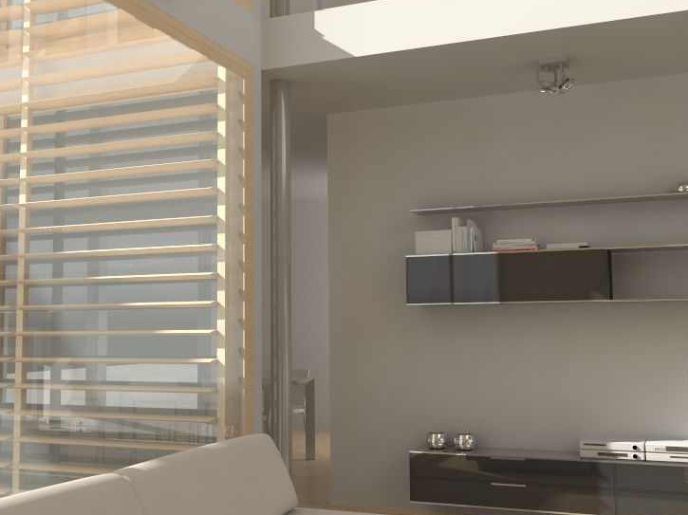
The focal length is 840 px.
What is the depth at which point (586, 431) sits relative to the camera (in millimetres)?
5090

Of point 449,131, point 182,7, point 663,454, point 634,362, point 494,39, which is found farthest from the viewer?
point 449,131

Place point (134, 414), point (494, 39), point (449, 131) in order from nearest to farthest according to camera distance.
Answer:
point (134, 414)
point (494, 39)
point (449, 131)

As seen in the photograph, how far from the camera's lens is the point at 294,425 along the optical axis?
32.6 ft

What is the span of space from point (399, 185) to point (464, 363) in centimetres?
125

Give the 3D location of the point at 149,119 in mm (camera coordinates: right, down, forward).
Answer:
(-878, -625, 3773)

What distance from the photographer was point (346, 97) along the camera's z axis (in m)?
5.44

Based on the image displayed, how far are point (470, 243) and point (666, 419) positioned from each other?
1523 millimetres

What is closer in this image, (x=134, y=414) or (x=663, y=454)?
(x=134, y=414)

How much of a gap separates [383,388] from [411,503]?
29.5 inches

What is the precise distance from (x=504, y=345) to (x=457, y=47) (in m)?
1.90

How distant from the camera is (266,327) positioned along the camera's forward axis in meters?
10.2

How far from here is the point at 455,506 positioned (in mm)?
5345

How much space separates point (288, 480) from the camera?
296cm

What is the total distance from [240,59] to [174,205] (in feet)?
3.62

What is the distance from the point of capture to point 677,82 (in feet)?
16.5

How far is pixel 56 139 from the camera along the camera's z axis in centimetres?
319

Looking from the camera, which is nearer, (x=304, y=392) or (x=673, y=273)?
(x=673, y=273)

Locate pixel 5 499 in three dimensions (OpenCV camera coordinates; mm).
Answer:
(-759, 542, 1875)

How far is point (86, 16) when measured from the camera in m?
3.39

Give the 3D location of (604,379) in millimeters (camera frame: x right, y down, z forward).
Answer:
(1558, 731, 5071)

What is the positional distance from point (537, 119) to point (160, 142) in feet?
8.40

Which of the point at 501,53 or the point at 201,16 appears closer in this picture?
the point at 201,16
